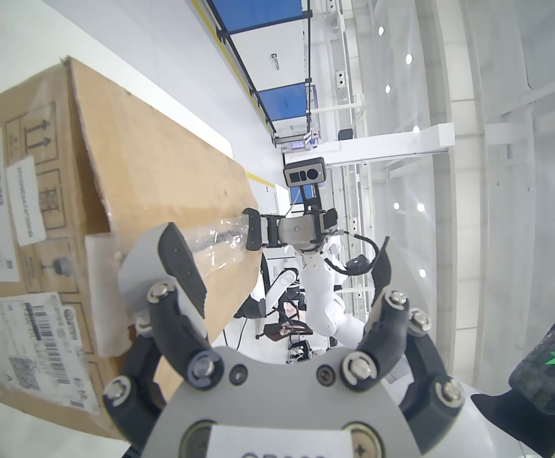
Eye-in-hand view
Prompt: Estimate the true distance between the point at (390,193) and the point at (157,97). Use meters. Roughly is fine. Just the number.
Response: 6.82

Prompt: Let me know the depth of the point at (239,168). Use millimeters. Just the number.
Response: 369

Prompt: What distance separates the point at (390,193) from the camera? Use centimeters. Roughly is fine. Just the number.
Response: 620

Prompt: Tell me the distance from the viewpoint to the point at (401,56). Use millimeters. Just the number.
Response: 4582

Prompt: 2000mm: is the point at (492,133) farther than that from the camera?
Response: yes

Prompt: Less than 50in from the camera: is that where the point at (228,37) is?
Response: no

